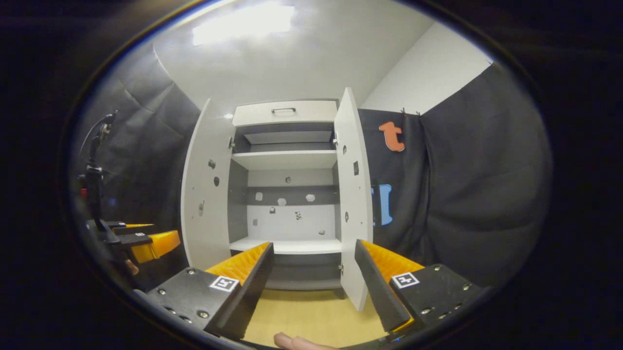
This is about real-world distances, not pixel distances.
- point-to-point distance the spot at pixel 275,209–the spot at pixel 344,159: 20.9 inches
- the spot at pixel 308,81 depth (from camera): 81.6 inches
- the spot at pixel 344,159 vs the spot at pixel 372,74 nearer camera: the spot at pixel 344,159
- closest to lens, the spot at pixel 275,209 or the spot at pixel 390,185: the spot at pixel 275,209
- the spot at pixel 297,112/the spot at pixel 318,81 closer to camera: the spot at pixel 297,112
